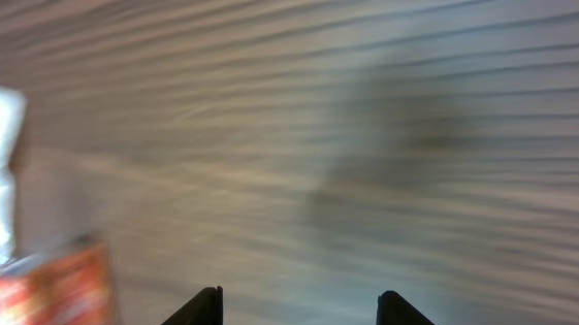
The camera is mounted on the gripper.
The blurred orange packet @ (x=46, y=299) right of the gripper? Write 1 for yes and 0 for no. 0
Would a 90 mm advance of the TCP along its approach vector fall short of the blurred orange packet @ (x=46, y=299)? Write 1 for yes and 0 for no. 0
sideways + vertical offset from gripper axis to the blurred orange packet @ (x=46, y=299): left 134 mm, down 56 mm
